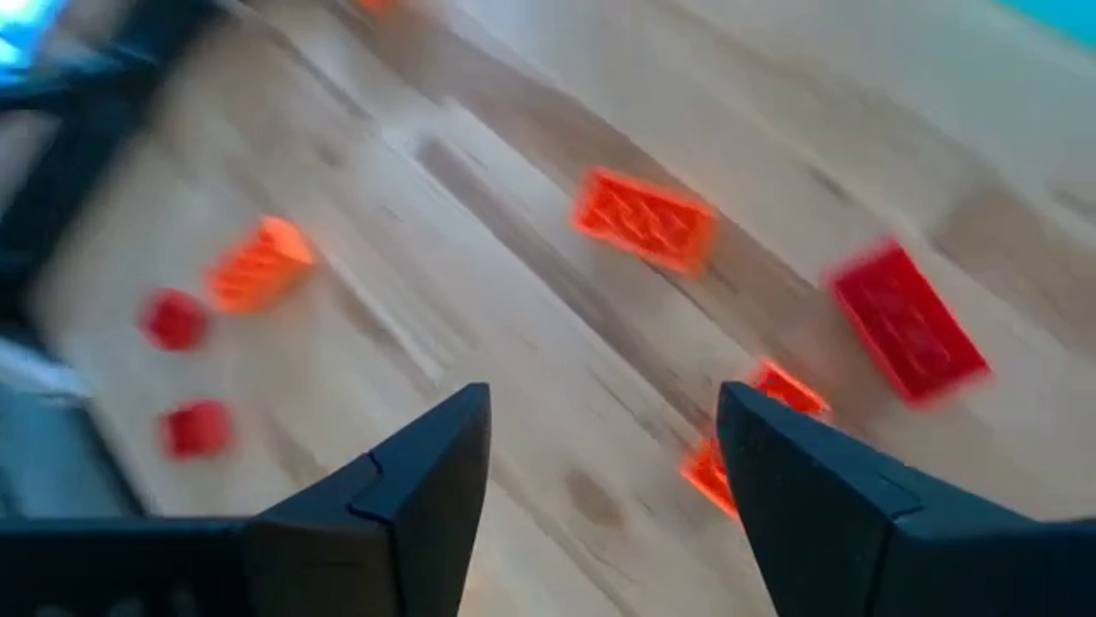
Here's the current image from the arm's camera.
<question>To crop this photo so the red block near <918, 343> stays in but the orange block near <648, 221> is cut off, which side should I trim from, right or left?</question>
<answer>left</answer>
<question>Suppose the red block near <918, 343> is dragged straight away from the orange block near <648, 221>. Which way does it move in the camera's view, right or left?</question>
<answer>right</answer>
